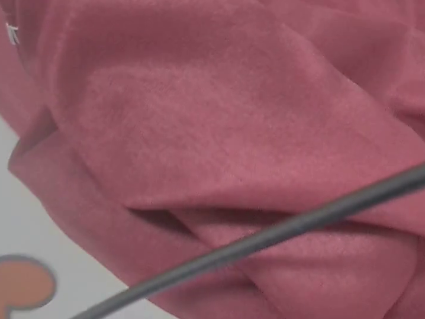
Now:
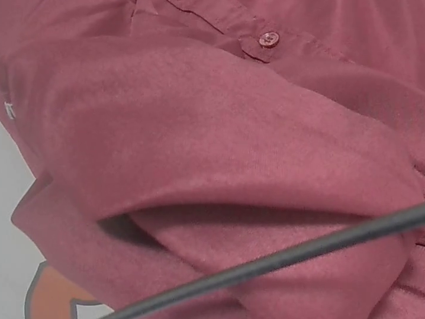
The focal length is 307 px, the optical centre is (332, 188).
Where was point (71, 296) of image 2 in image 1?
[7, 301]
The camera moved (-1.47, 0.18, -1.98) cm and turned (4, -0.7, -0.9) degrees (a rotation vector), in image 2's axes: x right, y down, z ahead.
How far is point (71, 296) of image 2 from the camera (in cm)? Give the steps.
Match in image 1: (7, 301)
Lens distortion: too large to triangulate
Depth by eye ≈ 8.5 cm
